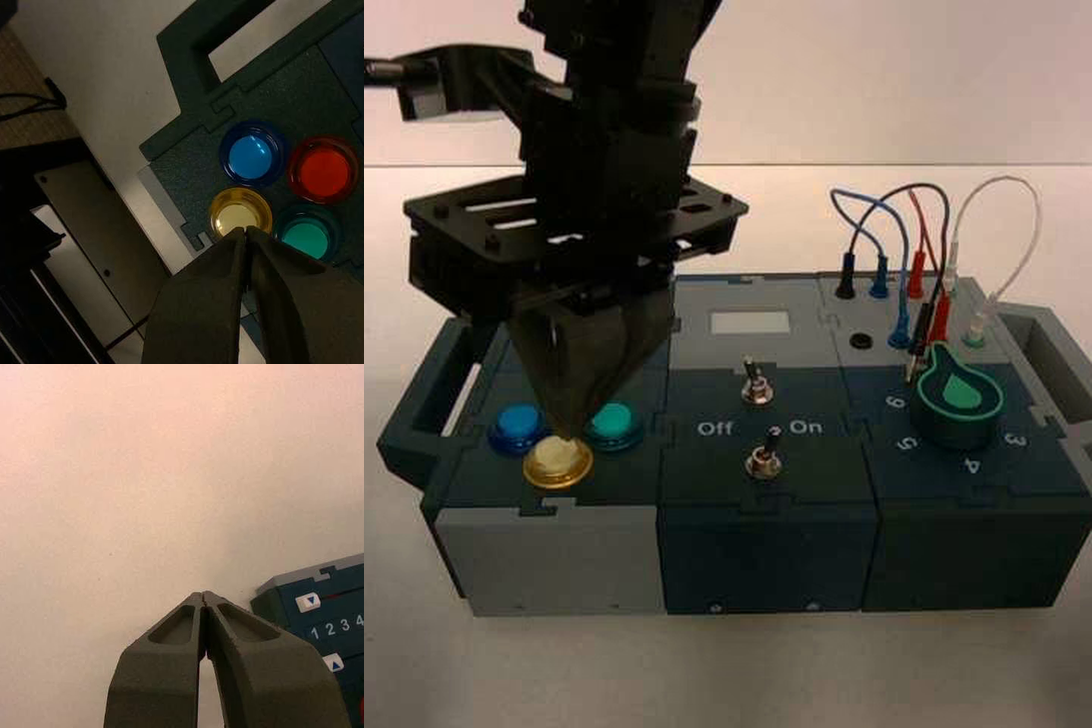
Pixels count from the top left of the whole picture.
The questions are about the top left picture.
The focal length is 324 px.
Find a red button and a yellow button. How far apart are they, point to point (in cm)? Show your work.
Red button: at (322, 169), depth ≈ 14.1 cm
Yellow button: at (240, 211), depth ≈ 15.7 cm
Offset in the image plane ≈ 4.0 cm
Depth offset = 15.7 - 14.1 = 1.6 cm
Total distance = √(offset in the image plane² + depth offset²) = √(4.0² + 1.6²) = 4.3 cm
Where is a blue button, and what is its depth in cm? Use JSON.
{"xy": [251, 155], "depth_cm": 14.8}
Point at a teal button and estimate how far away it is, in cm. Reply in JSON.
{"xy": [306, 237], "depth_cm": 15.0}
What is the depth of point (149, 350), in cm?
6.9
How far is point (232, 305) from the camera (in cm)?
7.4
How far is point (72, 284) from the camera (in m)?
0.37
